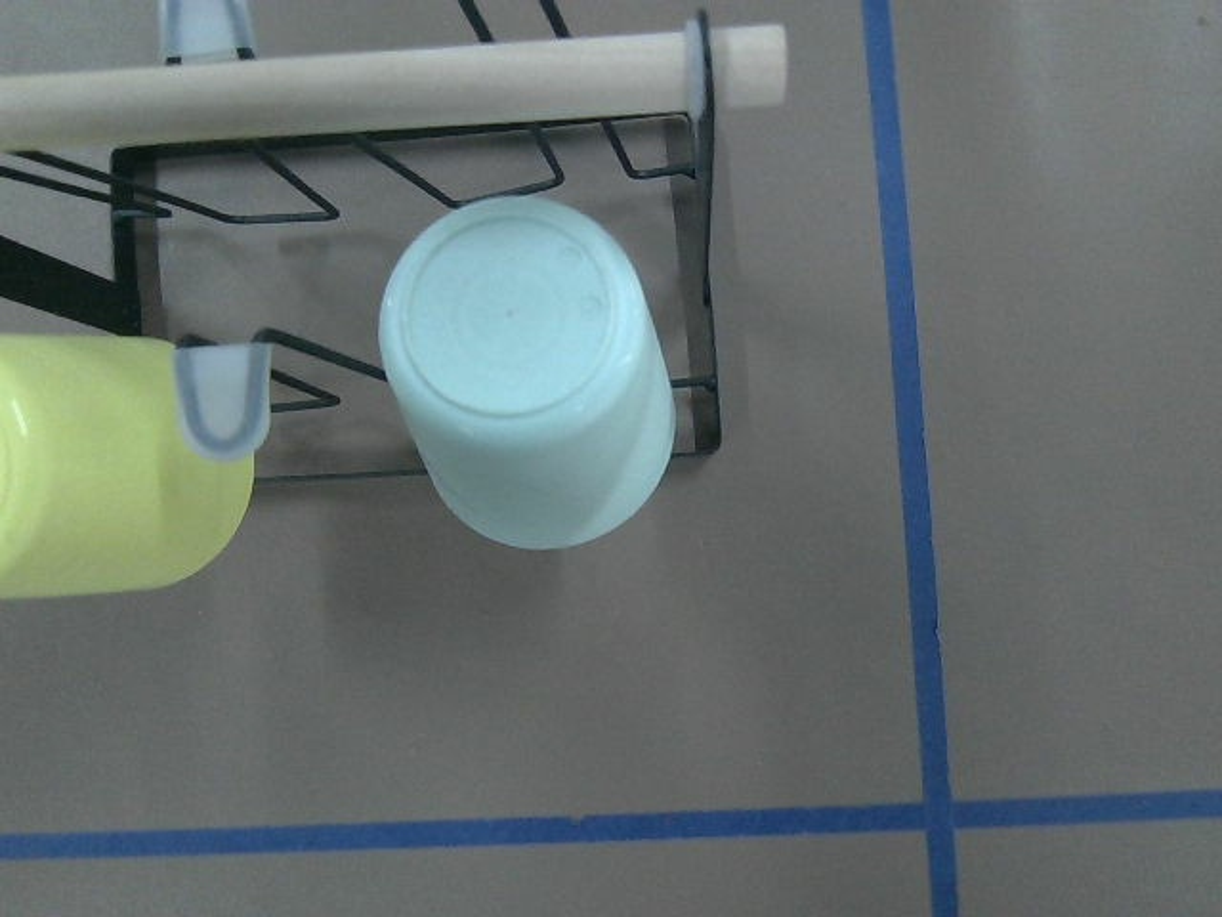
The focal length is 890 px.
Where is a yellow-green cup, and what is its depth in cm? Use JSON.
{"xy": [96, 469], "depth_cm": 20.5}
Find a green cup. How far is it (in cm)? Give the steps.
Position in the image: (537, 392)
Opposite edges: (402, 419), (654, 328)
Apparent size = √((654 - 402)² + (419 - 328)²) = 268 px
True size ≈ 5.8 cm
Distance = focal length · true size / apparent size = 890 · 5.8 / 268 = 19.3 cm
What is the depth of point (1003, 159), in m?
0.33
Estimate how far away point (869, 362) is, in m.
0.34
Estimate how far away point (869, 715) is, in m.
0.33
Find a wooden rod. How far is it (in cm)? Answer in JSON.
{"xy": [384, 86], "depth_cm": 17.2}
